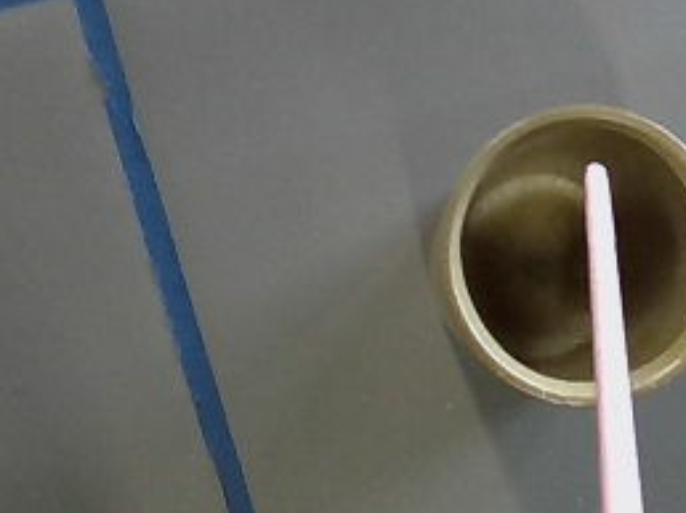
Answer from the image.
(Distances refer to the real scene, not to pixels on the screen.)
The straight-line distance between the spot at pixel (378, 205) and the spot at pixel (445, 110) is 1.7 inches.
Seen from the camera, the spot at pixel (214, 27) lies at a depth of 18.3 inches.
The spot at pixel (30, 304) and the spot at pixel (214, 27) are 4.7 inches apart.
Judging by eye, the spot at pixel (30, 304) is 18.2 inches from the camera.
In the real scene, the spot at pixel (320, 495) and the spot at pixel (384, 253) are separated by 3.6 inches, point to point.
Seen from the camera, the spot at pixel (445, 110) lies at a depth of 18.2 inches.
